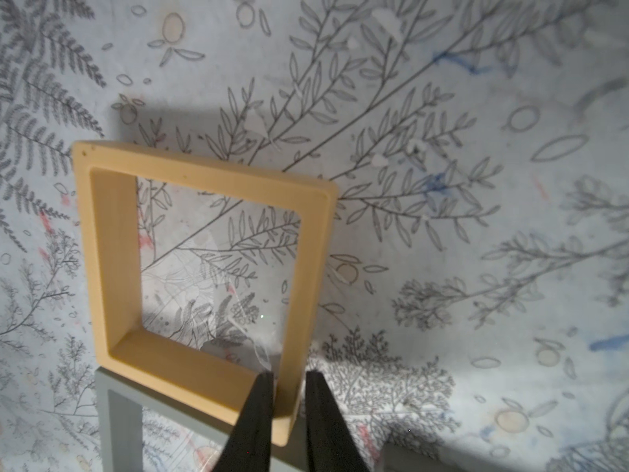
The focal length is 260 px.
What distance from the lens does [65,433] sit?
16.6cm

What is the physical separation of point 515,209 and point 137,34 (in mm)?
132

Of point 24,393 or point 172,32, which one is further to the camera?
point 24,393

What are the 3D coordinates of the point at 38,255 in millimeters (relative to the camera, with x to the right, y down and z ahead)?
(-147, 10, 126)

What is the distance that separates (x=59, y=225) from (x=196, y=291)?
0.258 ft

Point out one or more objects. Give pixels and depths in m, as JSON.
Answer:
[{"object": "yellow box", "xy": [201, 266], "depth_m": 0.107}]

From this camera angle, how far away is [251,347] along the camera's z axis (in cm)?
11.2

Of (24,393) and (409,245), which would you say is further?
(24,393)

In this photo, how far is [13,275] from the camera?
13.4 cm

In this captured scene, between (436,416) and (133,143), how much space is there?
0.479 feet

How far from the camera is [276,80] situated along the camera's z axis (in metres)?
0.08

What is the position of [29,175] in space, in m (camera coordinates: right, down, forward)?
(-0.136, -0.027, 0.113)

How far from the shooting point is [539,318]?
87 mm

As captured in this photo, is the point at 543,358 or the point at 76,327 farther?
the point at 76,327

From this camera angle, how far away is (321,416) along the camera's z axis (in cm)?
7.2

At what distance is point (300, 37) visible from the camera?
78 millimetres

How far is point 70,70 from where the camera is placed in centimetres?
9.5

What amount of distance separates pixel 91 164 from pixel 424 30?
0.11 meters
